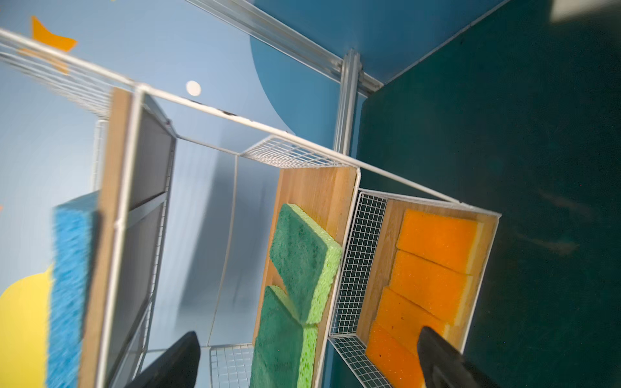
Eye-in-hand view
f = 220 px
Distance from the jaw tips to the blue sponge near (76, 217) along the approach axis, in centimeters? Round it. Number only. 4
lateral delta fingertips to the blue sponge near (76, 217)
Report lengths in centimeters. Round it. 12 to the left
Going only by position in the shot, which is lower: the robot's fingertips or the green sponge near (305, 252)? The robot's fingertips.
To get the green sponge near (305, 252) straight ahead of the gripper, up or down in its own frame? down
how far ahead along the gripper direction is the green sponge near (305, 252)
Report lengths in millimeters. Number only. 107
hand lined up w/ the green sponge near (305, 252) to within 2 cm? No.
